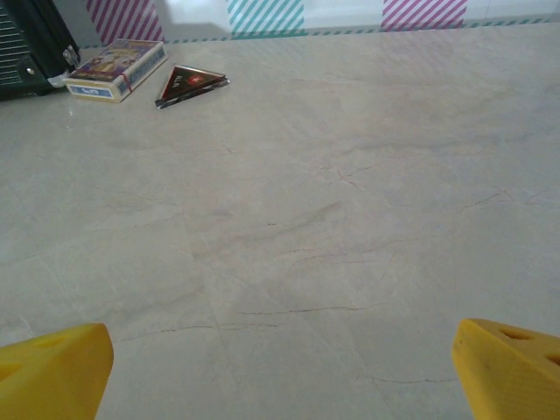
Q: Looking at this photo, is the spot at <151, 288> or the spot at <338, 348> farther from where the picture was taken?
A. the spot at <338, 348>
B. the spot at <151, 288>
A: B
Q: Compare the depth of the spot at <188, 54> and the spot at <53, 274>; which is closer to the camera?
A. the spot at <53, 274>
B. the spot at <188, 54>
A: A
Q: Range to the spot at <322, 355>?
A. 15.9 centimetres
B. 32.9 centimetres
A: A
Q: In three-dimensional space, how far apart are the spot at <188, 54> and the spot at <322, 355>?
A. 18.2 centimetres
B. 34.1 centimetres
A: B
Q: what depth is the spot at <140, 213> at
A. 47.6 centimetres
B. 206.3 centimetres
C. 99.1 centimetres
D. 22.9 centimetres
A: D
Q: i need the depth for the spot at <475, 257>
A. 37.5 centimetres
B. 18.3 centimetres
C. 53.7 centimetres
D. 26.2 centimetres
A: B
